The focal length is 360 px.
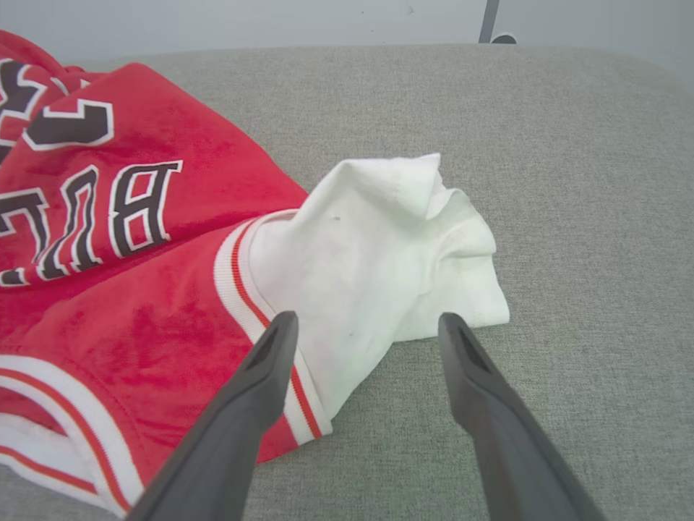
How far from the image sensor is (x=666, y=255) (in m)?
0.192

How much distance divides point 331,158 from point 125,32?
0.446m

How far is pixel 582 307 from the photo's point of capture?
17.8cm

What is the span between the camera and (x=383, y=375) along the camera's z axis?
168 millimetres

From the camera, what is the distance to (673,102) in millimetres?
271

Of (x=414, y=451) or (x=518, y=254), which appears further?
(x=518, y=254)

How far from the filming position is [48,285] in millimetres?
183

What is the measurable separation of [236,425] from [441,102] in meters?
0.270

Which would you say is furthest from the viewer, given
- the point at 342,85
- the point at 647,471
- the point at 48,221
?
the point at 342,85

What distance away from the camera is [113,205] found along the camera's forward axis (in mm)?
175

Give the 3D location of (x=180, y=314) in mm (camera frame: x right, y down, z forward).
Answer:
(-70, 23, 152)

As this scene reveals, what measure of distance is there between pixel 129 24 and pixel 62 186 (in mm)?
425

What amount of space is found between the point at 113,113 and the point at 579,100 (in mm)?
323

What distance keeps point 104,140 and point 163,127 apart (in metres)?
0.029

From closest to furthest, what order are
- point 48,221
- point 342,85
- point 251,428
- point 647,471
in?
point 251,428, point 647,471, point 48,221, point 342,85

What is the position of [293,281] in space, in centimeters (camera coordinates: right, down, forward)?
(-2.1, 0.9, 14.2)

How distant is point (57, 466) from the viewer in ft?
0.491

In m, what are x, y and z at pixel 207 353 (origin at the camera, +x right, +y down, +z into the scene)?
(-0.062, 0.042, 0.161)

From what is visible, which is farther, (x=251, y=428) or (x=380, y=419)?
(x=380, y=419)

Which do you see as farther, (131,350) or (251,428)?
(131,350)

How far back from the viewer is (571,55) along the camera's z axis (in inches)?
12.37

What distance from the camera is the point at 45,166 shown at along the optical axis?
0.579 feet

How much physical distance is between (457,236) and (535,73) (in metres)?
0.230
